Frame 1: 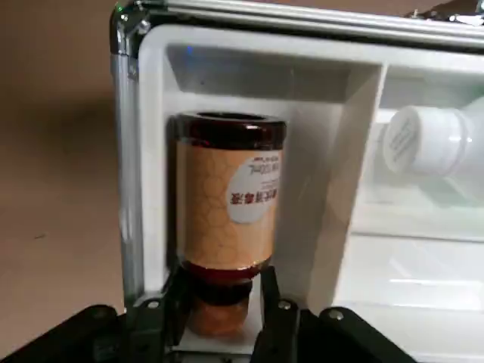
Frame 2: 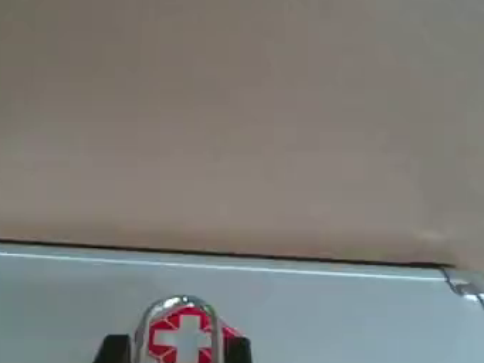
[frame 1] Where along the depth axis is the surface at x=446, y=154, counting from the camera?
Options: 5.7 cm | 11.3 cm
11.3 cm
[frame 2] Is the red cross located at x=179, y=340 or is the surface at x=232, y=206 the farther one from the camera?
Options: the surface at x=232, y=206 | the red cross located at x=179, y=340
the surface at x=232, y=206
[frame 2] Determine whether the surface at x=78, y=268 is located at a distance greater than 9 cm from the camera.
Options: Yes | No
Yes
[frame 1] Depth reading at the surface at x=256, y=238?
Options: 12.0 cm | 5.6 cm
12.0 cm
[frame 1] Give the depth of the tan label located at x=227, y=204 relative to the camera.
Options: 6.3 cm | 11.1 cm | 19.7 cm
11.1 cm
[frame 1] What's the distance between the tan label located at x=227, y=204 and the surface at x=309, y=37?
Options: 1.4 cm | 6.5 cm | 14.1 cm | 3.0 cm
6.5 cm
